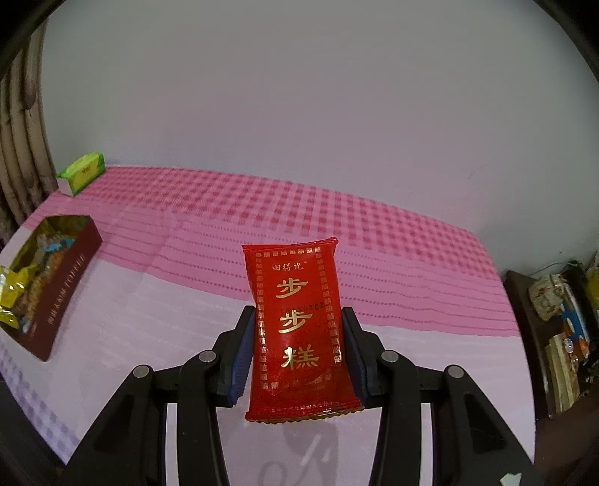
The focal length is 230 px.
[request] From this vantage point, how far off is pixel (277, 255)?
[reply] about 0.138 meters
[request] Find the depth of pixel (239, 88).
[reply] about 0.337 meters
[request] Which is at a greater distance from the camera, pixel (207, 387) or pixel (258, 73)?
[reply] pixel (258, 73)
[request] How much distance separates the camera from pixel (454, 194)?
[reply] about 0.413 meters
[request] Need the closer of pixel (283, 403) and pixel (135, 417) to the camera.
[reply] pixel (135, 417)
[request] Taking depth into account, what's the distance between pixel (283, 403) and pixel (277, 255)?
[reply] about 0.084 meters
